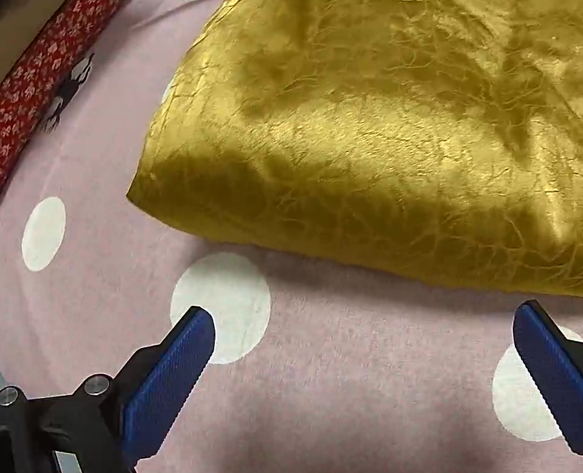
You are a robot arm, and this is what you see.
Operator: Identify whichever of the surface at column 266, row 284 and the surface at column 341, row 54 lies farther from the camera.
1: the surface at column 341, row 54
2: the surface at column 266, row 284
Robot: 2
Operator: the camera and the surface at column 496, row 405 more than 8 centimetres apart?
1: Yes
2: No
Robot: 1
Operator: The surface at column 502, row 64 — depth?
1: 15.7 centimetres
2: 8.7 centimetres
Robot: 1
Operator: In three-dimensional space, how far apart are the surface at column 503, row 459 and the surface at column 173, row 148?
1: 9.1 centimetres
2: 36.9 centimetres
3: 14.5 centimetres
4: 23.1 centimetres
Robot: 4
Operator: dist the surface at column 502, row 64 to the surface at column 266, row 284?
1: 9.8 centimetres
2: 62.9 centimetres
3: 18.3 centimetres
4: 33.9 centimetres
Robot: 3
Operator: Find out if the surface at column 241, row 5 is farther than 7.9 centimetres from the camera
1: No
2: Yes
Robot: 2
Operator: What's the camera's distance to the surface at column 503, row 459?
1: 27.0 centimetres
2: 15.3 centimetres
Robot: 2
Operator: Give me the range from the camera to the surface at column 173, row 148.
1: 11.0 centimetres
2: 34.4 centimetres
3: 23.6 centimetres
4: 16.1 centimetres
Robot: 4
